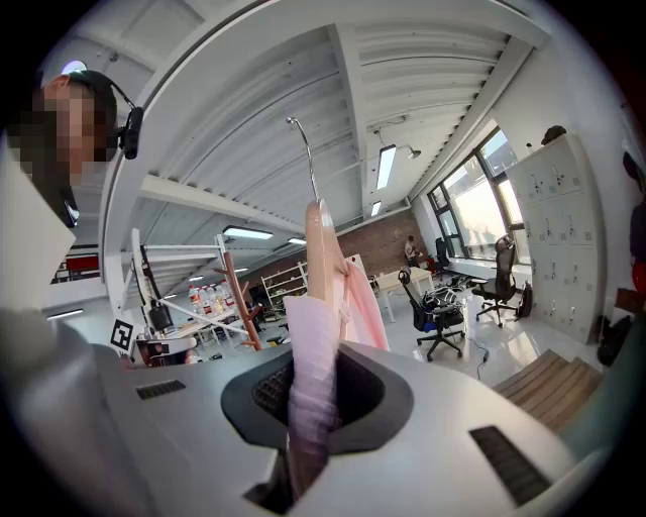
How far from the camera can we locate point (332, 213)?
436.9 centimetres

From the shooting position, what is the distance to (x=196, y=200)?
139.9 centimetres

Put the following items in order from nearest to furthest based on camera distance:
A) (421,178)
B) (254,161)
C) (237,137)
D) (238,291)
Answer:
1. (238,291)
2. (237,137)
3. (254,161)
4. (421,178)

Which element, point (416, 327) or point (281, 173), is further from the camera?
point (281, 173)

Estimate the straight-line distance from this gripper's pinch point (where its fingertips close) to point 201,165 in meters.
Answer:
1.943

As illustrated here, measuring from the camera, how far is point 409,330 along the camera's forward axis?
2.301 m

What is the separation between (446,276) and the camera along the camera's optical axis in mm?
3810

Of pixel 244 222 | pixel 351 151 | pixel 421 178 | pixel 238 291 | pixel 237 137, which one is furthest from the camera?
pixel 421 178

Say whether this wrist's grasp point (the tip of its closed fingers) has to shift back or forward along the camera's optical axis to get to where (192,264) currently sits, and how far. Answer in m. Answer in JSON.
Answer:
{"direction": "forward", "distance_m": 0.811}

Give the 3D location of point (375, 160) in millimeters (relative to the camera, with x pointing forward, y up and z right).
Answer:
(2254, 1748, 926)

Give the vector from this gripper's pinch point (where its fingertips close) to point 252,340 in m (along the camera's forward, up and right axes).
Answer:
(0.483, -0.293, -0.296)

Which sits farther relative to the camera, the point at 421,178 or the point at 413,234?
the point at 413,234

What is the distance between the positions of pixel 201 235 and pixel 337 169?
2836 millimetres

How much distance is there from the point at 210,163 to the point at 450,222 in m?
5.428

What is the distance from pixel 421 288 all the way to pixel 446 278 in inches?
35.68

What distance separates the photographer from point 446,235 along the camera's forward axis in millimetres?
3984

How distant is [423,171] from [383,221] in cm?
227.6

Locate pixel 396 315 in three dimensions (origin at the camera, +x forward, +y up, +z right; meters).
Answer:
(3.023, -1.174, 1.612)

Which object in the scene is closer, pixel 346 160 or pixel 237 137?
pixel 237 137

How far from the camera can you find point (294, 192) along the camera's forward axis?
255.3 cm

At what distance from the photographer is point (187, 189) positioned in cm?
129.0

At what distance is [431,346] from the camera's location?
1528 mm

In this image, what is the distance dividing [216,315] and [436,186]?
545.5 centimetres

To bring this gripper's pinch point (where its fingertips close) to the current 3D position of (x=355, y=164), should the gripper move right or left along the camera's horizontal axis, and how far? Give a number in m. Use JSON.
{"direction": "right", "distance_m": 0.471}

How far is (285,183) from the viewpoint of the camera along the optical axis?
2.177m

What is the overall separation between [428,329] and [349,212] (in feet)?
13.461

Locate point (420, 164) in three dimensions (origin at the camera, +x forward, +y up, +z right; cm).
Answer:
(277.6, 223.5, 224.9)
